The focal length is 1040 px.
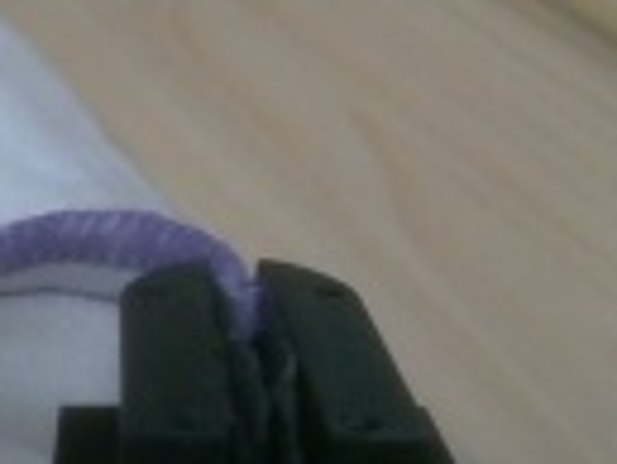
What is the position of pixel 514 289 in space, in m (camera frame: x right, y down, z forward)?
(0.044, 0.013, 0.239)

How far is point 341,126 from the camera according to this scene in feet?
0.879

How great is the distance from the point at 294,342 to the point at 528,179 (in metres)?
0.182

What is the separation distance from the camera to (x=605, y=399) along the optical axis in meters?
0.223

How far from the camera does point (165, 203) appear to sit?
245 mm

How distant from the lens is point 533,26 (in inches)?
11.86

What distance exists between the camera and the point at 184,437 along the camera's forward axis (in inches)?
2.91

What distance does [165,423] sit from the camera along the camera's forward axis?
75mm

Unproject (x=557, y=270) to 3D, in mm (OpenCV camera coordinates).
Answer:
(54, 9, 244)

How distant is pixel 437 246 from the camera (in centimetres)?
24.5

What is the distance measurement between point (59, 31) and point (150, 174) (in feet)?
0.198

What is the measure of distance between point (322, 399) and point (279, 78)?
20.5cm

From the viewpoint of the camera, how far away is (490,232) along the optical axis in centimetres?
24.9

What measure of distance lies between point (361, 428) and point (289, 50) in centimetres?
21.9

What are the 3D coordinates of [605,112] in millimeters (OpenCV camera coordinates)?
(73, -30, 280)

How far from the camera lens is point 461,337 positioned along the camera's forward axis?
0.229 m
